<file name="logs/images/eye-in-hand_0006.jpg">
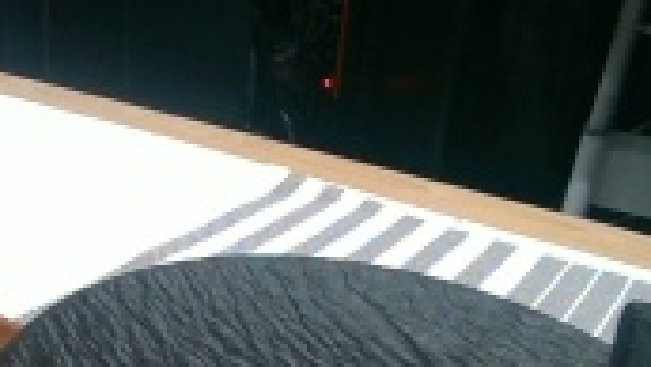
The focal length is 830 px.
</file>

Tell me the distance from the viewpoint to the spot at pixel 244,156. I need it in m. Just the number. 0.52
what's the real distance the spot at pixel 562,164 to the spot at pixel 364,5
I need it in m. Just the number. 0.56
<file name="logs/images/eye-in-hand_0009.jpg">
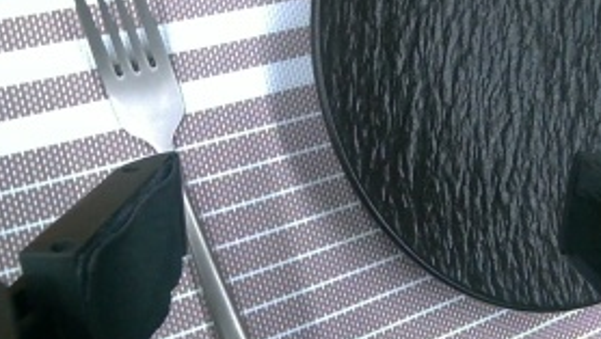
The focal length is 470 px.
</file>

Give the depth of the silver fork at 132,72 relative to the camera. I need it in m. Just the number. 0.17
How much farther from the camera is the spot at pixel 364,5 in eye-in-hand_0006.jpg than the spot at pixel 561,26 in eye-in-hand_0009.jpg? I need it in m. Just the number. 1.80
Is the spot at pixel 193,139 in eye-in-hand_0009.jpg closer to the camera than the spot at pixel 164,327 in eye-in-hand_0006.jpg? yes
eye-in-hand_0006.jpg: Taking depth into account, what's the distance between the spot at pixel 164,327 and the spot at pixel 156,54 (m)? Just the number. 1.64
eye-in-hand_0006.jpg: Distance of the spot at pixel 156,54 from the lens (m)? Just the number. 1.84
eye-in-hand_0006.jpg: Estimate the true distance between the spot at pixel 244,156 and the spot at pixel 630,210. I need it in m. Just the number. 1.32
